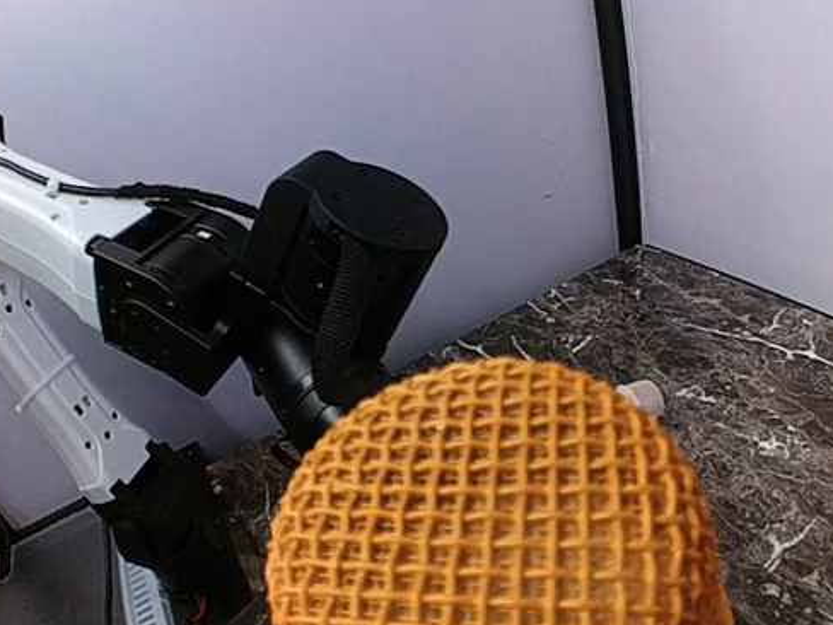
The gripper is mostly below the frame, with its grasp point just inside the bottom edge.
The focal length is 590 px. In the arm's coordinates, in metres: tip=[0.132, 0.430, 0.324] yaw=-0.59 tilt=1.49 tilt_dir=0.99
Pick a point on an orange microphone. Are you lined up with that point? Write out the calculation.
Orange microphone: pixel (494, 543)
Where the gripper would land if lowered straight down: (486, 611)
Error right in the picture ~ 0.007 m
Error up in the picture ~ -0.014 m (measured parallel to the ground, though from here the point appears above the landing spot)
Picture right, in the arm's axes = (cos(yaw), sin(yaw)) = (cos(-0.59), sin(-0.59)) = (0.831, -0.556)
Picture up, in the arm's axes = (-sin(yaw), cos(yaw)) = (0.556, 0.831)
Move = error right * picture right + error up * picture up = 0.007 * (0.831, -0.556) + (-0.014) * (0.556, 0.831) = (-0.002, -0.016) m
Goal = tip + move = (0.132, 0.430) + (-0.002, -0.016) = (0.130, 0.414) m
Length of the move = sqrt((-0.002)**2 + (-0.016)**2) = 0.016 m
Lined up (within 0.02 m)? 0.016 < 0.02, so yes
